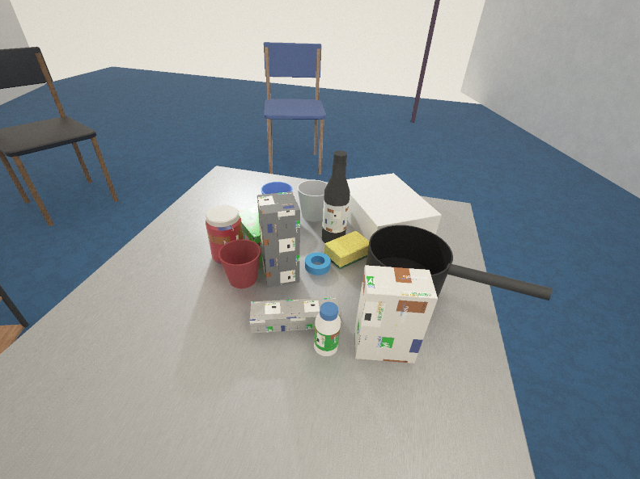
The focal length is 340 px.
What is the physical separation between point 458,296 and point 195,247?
2.010 ft

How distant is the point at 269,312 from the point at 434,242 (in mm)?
387

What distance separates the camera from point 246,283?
709mm

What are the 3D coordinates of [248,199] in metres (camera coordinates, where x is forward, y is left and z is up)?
(1.013, 0.212, 0.120)

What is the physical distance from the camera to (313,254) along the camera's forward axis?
0.791 meters

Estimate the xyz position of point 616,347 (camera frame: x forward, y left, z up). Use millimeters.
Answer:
(1470, -1282, -468)

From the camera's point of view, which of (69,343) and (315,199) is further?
(315,199)

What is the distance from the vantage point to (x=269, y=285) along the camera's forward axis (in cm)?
72.1

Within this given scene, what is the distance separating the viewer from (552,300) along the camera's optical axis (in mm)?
1683

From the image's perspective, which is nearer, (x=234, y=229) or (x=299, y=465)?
(x=299, y=465)

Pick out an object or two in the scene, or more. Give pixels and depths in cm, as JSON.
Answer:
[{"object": "jar", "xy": [222, 228], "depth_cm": 71.4}, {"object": "bottle", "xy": [327, 329], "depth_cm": 55.5}, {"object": "box", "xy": [279, 237], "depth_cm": 65.3}]

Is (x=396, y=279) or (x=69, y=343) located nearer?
(x=396, y=279)

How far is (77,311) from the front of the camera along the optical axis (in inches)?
25.70

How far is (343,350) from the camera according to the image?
0.609 m

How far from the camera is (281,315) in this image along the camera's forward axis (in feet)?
2.029

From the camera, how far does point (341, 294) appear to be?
2.354 ft

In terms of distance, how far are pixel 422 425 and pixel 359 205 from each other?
501 millimetres

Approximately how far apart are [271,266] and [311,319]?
0.142 m
